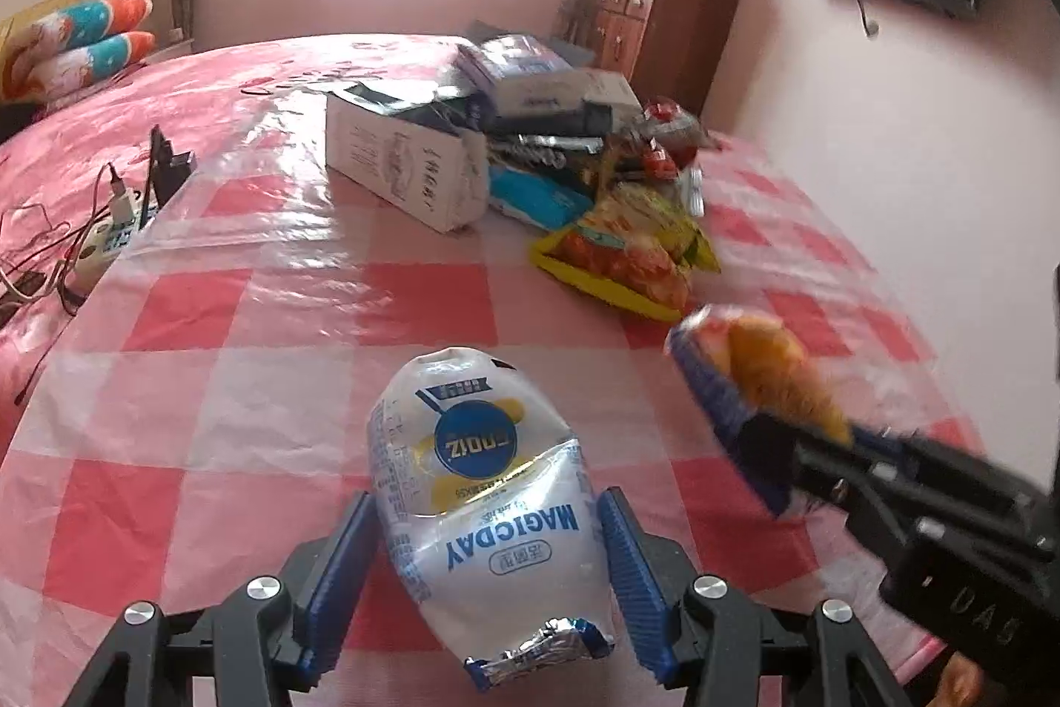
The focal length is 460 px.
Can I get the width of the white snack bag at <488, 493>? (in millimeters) Roughly 53 mm.
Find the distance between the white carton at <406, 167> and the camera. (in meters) Roughly 0.216 m from the viewpoint.
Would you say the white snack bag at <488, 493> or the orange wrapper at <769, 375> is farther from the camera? The farther one is the orange wrapper.
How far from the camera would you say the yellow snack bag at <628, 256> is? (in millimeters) 185 mm from the camera.
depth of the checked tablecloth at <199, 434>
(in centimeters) Approximately 13.6 cm.
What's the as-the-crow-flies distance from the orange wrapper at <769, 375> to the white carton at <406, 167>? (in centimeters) About 19.5 cm, straight-line.
